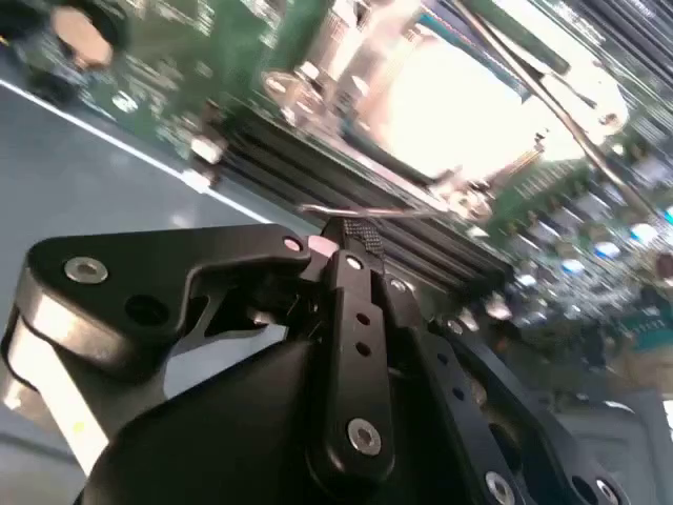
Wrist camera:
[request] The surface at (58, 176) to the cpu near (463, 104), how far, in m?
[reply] 0.154 meters
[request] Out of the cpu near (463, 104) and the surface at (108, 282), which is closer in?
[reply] The surface at (108, 282)
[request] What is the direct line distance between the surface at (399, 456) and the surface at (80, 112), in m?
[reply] 0.186 meters
